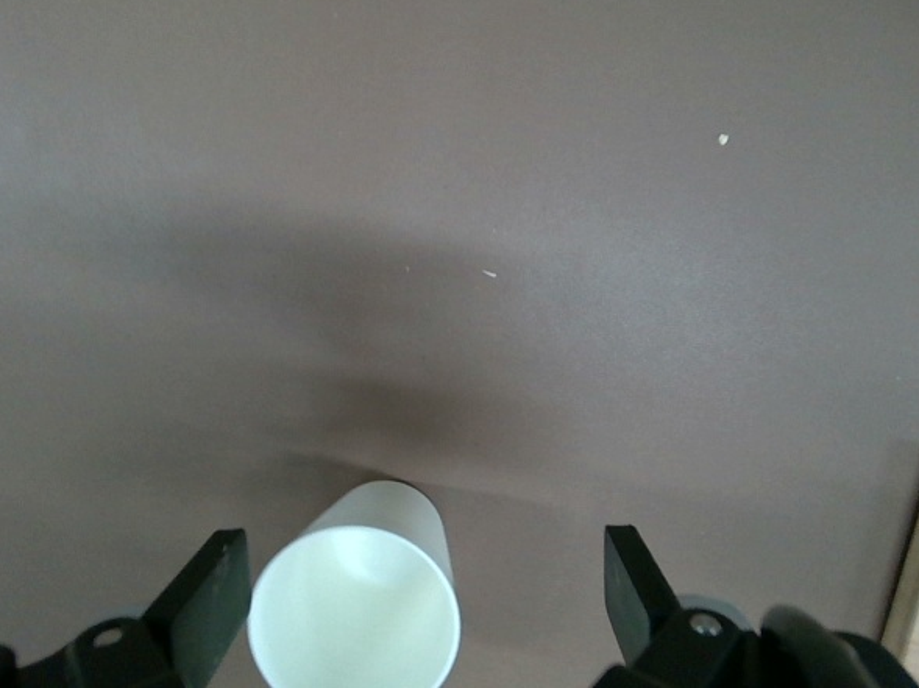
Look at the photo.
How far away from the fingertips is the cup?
144 millimeters

